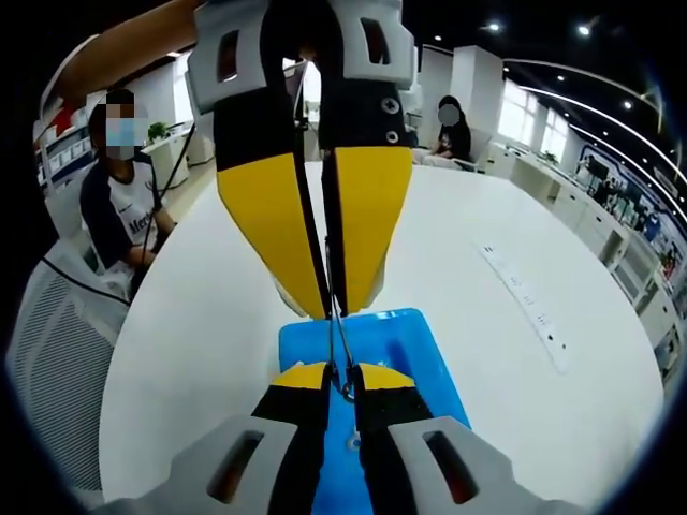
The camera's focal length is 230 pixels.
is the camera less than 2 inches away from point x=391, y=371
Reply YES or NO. NO
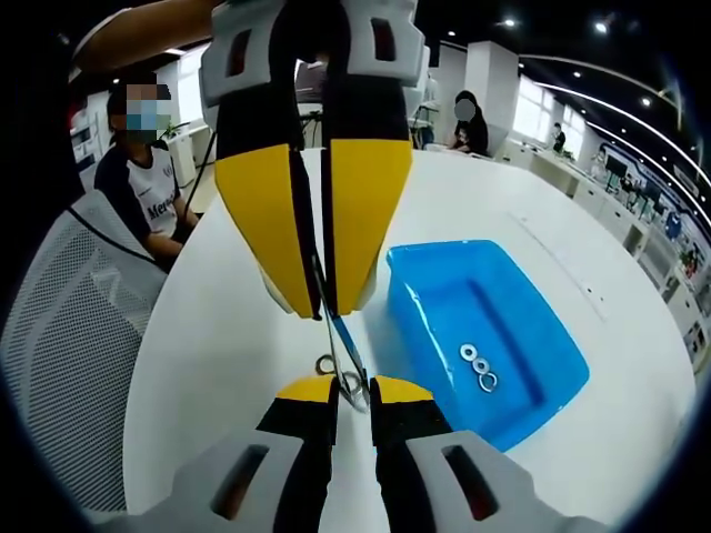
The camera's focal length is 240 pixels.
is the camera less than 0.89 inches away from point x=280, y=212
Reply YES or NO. NO
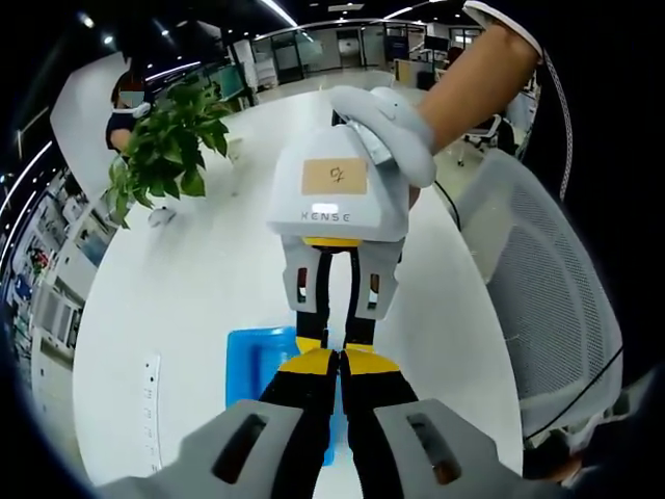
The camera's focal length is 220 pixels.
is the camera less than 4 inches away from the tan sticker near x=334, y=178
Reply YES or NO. YES
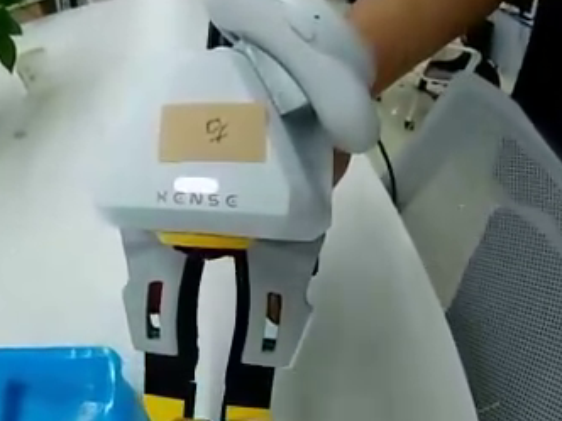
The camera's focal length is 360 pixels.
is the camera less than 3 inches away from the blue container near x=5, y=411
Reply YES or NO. NO
